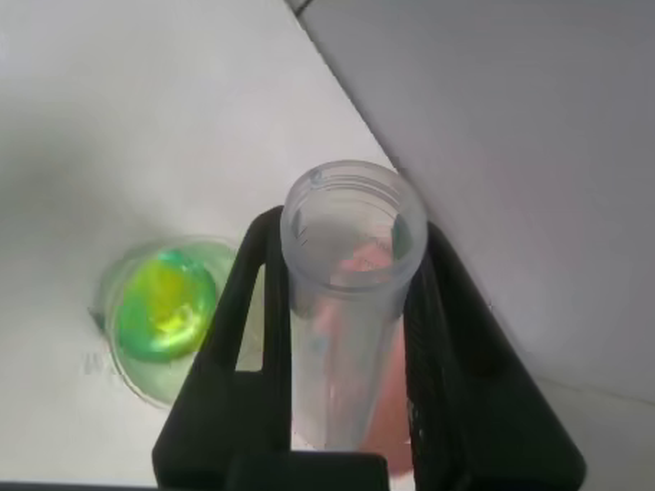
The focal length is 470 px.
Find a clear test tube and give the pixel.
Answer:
[342, 329]

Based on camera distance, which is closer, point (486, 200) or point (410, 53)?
point (410, 53)

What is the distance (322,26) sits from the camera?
0.34m

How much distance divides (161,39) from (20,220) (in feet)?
0.48

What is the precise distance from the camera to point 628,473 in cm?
45.1

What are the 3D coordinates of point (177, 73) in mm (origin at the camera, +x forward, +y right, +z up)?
(309, -101, 116)

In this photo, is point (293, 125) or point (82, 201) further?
point (293, 125)

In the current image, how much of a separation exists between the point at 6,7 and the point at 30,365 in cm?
21.0

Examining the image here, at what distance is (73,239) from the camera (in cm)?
27.6

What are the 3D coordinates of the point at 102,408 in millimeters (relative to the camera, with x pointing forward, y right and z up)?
(280, -139, -101)

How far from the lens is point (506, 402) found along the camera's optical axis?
75mm

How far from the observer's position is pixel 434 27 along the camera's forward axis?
0.28 meters

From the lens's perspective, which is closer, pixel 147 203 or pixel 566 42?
pixel 566 42

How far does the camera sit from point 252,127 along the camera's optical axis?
13.14 inches

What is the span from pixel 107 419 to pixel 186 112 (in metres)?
0.20

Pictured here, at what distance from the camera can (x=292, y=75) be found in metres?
0.35

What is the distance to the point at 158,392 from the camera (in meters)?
0.30

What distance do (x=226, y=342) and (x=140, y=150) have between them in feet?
0.81
